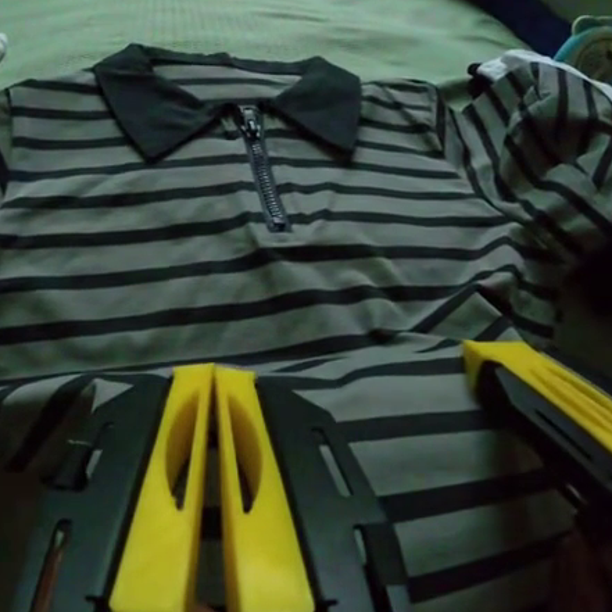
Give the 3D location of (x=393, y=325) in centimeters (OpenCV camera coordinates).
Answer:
(5.6, 1.1, 25.2)

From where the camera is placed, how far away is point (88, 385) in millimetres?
155

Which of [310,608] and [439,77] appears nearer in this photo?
[310,608]

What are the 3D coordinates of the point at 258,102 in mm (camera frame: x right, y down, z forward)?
(-34, -185, 333)

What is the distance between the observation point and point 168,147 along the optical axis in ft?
0.909

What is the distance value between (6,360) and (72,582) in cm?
18.9

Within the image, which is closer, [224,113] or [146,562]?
[146,562]

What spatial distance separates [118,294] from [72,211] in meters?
0.074

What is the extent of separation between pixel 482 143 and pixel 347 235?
9.80 inches

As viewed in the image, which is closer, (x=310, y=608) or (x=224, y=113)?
(x=310, y=608)

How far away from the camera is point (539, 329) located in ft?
0.979

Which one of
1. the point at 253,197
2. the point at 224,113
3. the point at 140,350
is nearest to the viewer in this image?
the point at 140,350

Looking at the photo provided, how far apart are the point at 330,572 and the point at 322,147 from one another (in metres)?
0.326

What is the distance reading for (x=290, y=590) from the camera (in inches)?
2.23

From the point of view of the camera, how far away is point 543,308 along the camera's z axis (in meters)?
0.303

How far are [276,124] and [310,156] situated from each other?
4.1 cm

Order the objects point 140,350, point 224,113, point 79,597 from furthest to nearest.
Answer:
point 224,113 > point 140,350 > point 79,597

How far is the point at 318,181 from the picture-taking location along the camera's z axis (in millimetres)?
305

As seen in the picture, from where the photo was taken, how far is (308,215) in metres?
0.276

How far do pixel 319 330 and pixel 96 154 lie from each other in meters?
0.211

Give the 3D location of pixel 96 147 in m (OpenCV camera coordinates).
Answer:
(-0.152, -0.130, 0.263)

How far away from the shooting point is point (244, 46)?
39.8 cm

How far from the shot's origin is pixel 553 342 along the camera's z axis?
0.307 meters
